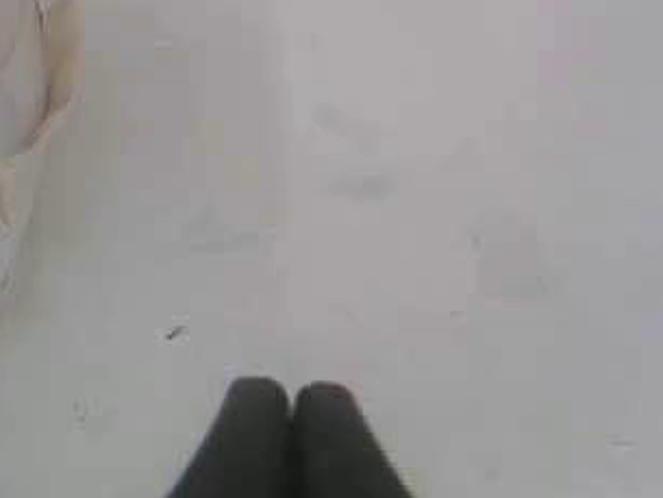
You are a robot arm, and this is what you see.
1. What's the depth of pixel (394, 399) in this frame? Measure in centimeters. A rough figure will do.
It's roughly 33 cm from the lens.
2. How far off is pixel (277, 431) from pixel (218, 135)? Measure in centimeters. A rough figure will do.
It's about 34 cm.
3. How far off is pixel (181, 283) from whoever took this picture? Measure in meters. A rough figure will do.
I'd estimate 0.37 m.
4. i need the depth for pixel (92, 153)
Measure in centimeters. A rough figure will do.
It's roughly 42 cm from the lens.
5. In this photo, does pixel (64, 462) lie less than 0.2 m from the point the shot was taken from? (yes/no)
no
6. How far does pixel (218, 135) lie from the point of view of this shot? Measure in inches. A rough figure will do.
17 in.
